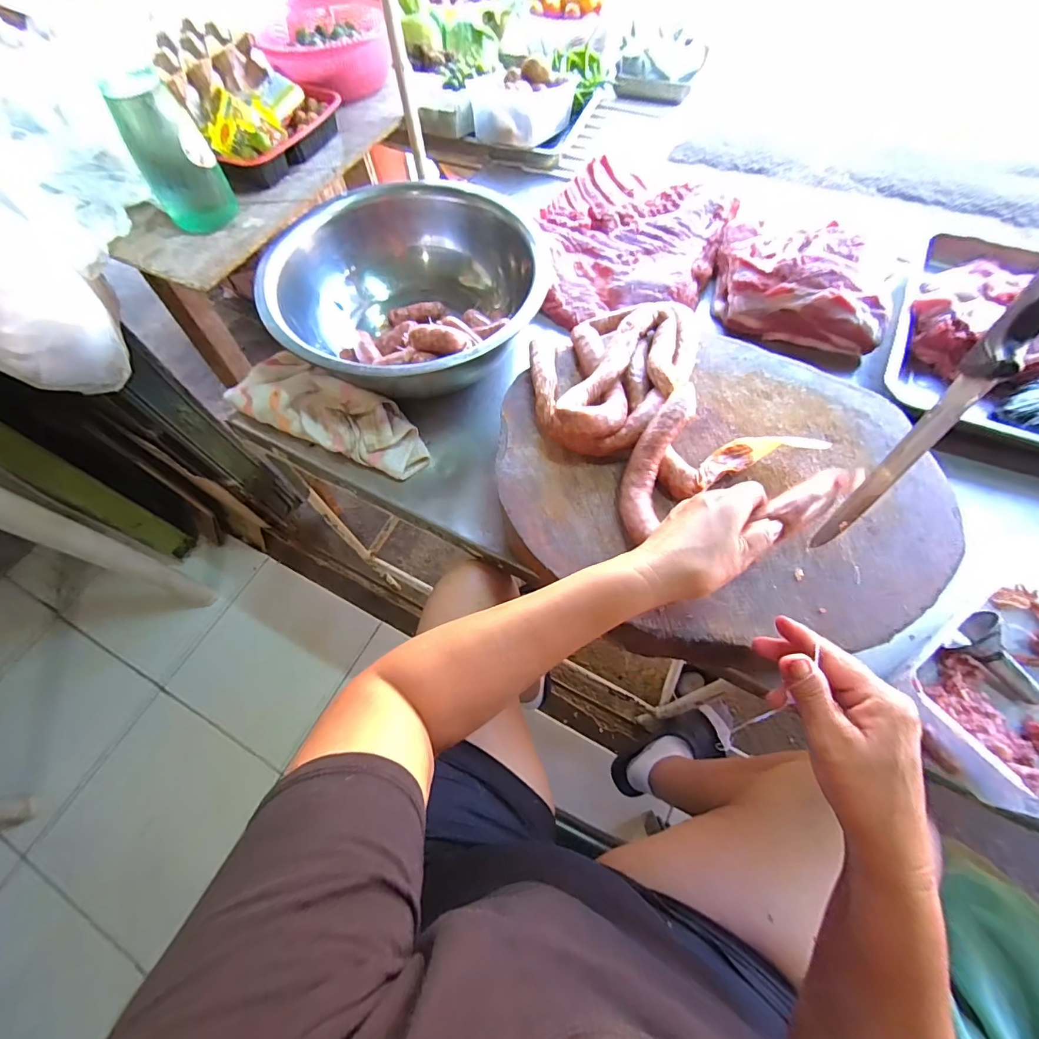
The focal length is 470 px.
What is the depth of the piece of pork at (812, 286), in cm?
69.7
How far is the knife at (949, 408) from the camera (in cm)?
33.4
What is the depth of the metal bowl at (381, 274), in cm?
64.5
